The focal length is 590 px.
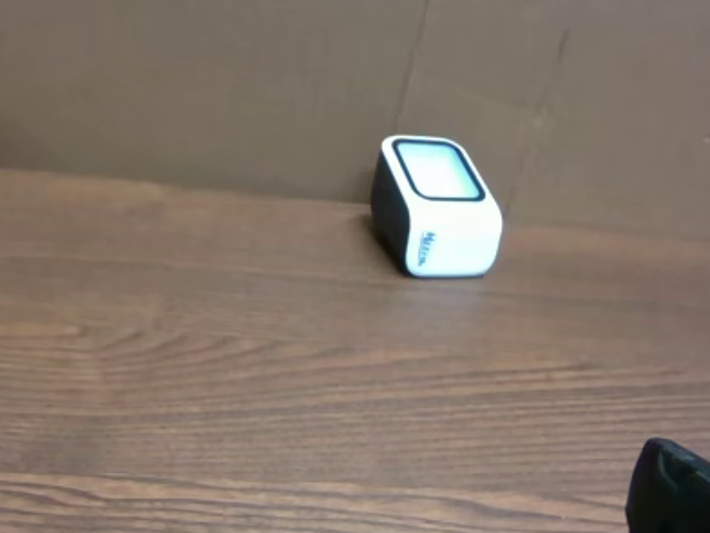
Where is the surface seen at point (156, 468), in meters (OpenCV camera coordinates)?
(-0.102, 0.104, 0.290)

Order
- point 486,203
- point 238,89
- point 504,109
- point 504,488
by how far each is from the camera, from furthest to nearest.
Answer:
point 504,109, point 238,89, point 486,203, point 504,488

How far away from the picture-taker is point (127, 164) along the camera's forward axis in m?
0.596

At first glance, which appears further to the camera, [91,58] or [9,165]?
[9,165]

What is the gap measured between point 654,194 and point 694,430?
1.177ft

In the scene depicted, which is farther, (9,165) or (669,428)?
(9,165)

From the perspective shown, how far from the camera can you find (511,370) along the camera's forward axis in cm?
43.1

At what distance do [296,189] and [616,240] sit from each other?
0.359m

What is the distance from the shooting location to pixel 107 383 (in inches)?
13.13

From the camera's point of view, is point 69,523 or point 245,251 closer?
point 69,523

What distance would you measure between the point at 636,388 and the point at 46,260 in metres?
0.448

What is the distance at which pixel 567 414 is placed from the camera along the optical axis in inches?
15.82

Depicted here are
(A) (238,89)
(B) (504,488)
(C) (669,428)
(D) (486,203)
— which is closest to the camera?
(B) (504,488)

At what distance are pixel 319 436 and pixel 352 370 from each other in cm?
6.6

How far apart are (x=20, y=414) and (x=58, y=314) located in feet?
0.309

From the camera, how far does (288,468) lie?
312mm

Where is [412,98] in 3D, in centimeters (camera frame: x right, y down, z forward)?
(5.5, -16.8, 60.2)

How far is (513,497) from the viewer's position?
329 mm

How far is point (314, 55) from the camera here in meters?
0.568

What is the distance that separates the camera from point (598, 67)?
61.6 centimetres

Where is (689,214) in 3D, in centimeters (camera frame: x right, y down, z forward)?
(37.9, -5.9, 72.0)

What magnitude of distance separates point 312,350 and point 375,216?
212mm

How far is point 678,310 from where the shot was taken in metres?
0.564
